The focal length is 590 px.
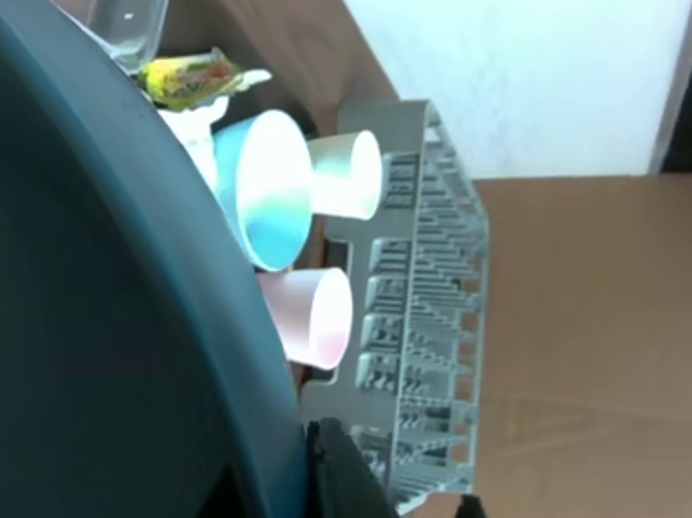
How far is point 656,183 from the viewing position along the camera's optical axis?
3.509 feet

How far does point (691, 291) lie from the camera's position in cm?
101.3

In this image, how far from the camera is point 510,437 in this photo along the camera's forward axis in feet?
3.451

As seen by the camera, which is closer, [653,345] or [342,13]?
[342,13]

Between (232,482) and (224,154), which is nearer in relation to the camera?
(232,482)

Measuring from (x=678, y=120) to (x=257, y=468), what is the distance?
40.13 inches

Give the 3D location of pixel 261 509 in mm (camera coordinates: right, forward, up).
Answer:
(-9, 63, -27)

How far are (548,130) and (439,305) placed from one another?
322 millimetres

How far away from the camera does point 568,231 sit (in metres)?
1.097

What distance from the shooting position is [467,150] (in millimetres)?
1044

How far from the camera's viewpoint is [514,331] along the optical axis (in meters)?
1.087

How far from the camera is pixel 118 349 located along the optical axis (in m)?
0.108

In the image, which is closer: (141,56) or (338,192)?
(141,56)

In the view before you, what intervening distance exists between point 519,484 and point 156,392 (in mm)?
1040

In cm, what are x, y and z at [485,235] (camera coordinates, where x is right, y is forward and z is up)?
(24.1, 105.9, 4.2)

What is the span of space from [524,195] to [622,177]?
16.4 cm

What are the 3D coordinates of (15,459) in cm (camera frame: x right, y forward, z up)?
(-7.1, 11.9, -4.3)

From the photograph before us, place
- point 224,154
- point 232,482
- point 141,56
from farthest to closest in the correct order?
point 224,154
point 141,56
point 232,482

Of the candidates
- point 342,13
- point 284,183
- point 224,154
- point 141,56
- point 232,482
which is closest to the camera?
point 232,482

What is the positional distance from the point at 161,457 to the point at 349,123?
0.584m

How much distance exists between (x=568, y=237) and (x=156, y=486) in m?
1.077

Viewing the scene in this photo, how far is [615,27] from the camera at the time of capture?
687mm

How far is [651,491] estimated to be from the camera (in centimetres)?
96.8
